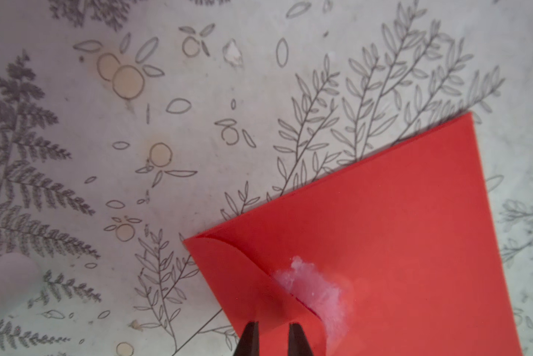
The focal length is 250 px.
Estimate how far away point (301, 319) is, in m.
0.098
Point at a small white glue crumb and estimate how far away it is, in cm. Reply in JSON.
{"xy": [301, 280], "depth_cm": 9.4}
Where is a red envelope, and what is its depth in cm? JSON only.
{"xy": [388, 229], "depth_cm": 8.8}
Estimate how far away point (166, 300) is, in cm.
10.1
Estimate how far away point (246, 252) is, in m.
0.093
